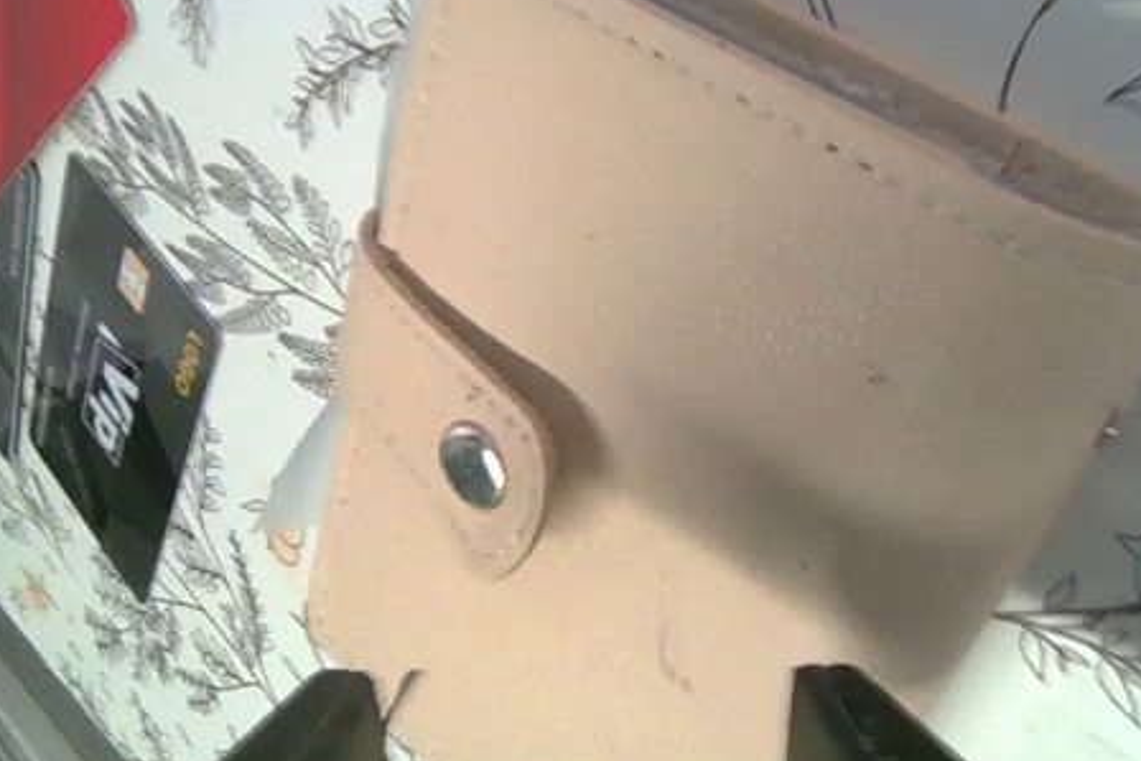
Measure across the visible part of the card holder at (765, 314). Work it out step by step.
Actual span ≈ 7.5 cm
Opposite edges: (353, 289), (982, 619)
Apparent span = sqrt((982 - 353)^2 + (619 - 289)^2) = 710 px
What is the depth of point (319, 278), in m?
0.166
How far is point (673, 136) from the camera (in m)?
0.096
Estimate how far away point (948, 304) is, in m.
0.085
